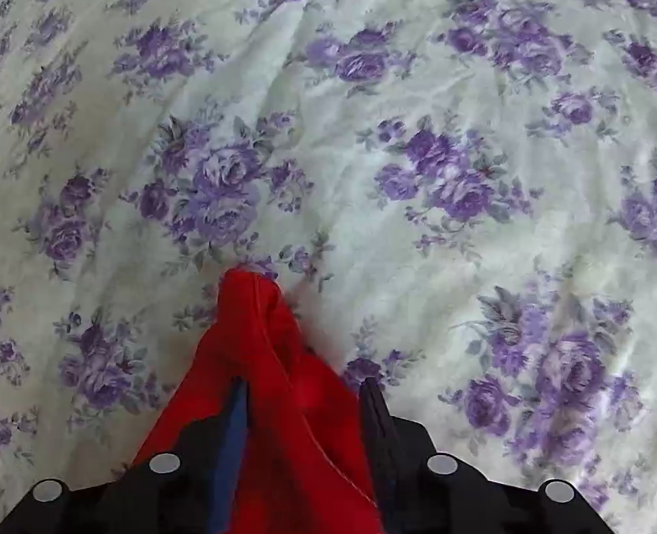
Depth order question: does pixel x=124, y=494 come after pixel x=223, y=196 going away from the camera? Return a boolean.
False
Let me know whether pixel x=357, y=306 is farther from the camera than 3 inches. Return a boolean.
True
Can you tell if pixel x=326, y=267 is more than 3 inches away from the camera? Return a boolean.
True
